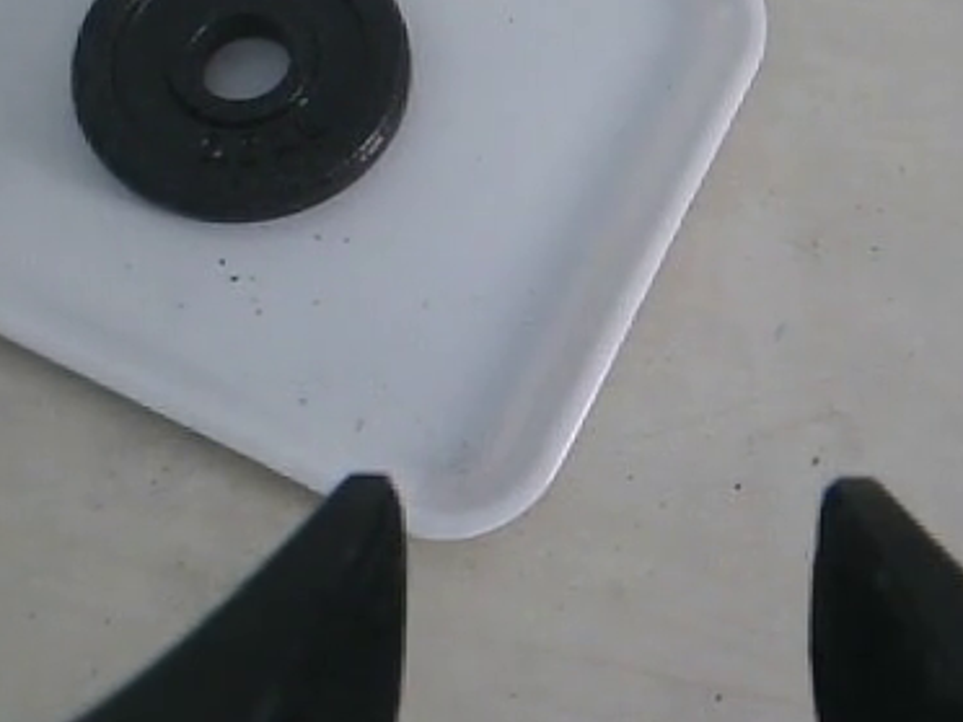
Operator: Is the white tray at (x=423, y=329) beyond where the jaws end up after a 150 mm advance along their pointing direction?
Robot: Yep.
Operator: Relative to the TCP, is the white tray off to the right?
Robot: Nope.
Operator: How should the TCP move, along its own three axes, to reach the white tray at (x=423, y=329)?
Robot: 55 mm to the left, then 75 mm down, then 212 mm forward.
